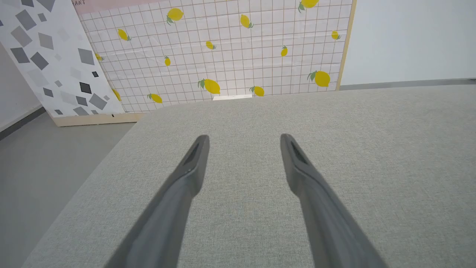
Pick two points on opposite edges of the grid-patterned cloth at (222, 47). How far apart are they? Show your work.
Physical span ≈ 123.3 cm
Edge pixels: (100, 62), (345, 34)
Span in pixels = √((345 - 100)² + (62 - 34)²) = 247 px
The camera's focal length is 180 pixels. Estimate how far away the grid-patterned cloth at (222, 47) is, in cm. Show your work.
Depth = focal length × physical span / span in pixels = 180 × 123.3 / 247 = 89.9 cm
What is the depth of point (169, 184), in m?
0.070
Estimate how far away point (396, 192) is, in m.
0.220
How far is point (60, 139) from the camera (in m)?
1.117
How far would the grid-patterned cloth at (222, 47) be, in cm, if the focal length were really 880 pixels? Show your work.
Depth = focal length × physical span / span in pixels = 880 × 123.3 / 247 = 439.3 cm
